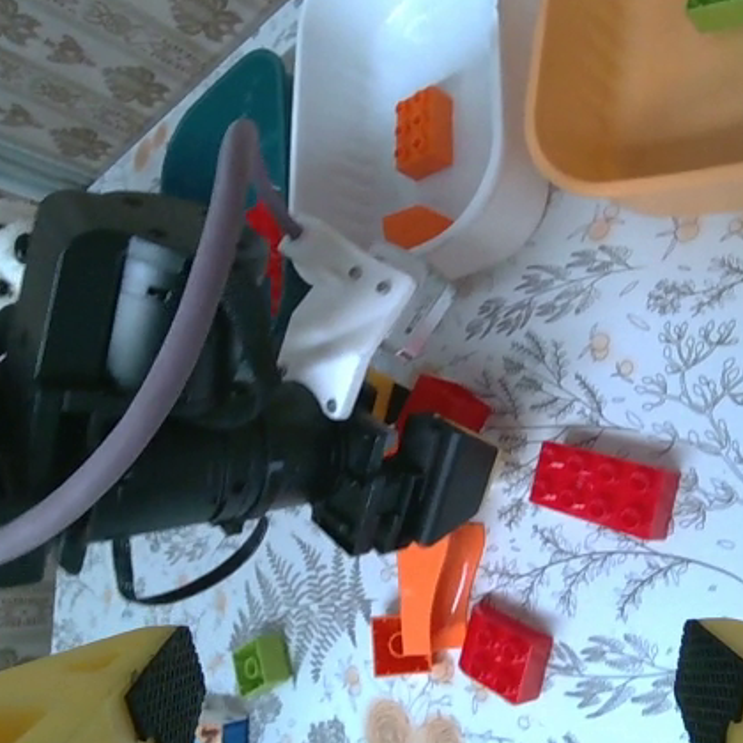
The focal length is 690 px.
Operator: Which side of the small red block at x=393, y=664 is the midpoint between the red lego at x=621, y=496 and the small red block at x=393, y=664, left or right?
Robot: Right
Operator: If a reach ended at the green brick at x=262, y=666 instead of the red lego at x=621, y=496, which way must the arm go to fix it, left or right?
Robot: Right
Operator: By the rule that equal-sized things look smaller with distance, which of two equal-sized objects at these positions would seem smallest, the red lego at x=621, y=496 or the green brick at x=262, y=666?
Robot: The green brick
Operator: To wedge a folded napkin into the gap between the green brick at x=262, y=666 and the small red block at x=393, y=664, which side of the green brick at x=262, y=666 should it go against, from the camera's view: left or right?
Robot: Right
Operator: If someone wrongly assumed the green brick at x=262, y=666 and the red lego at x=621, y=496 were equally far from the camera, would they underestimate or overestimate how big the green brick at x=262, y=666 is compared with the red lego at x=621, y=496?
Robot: Underestimate
